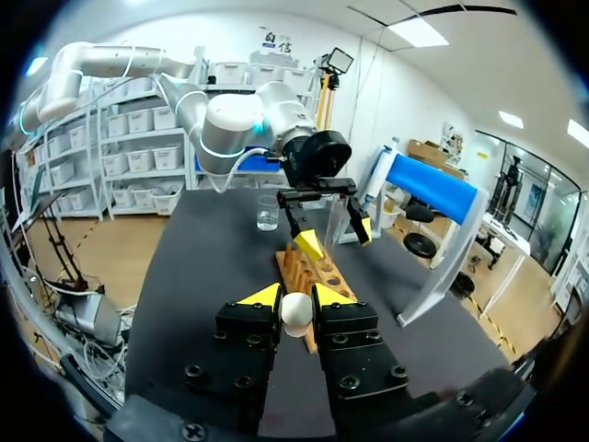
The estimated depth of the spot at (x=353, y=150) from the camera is 269.2 cm.
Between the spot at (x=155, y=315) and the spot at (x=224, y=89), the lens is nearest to the spot at (x=155, y=315).
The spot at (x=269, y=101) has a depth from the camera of 32.4 cm.
